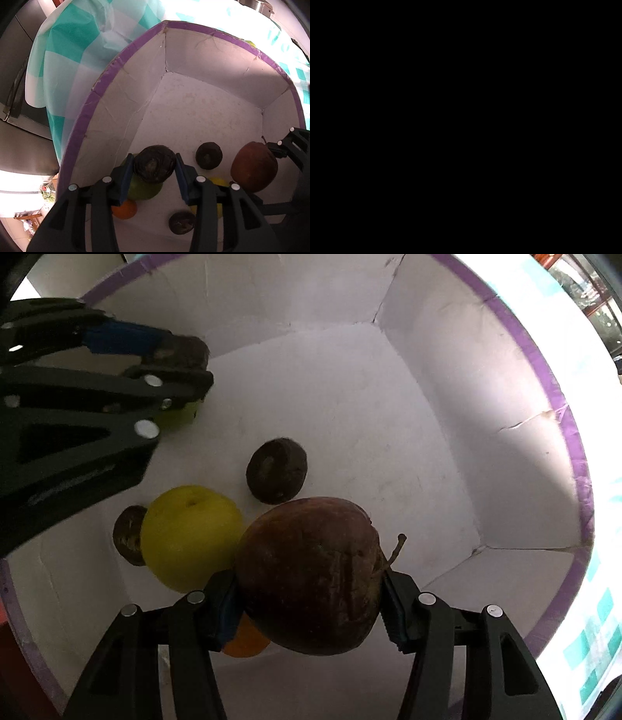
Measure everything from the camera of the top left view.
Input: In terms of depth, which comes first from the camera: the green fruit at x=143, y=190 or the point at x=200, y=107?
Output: The green fruit at x=143, y=190
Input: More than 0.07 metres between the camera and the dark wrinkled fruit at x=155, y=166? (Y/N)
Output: Y
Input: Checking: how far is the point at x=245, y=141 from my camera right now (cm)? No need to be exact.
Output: About 17 centimetres
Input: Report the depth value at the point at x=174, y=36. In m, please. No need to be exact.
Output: About 0.14 metres
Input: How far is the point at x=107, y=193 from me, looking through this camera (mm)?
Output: About 63 millimetres
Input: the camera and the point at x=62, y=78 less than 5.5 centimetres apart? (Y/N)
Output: N
